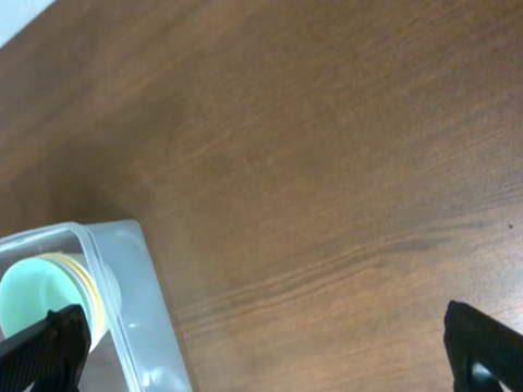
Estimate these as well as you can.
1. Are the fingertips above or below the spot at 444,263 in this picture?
In the picture, the fingertips are below the spot at 444,263.
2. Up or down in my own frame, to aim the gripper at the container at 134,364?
The gripper should go down.
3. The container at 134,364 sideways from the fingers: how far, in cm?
10.9 cm to the left, approximately.
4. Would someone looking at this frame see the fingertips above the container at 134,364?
Yes.
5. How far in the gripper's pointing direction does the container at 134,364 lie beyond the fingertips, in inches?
Estimated 5.7 in.
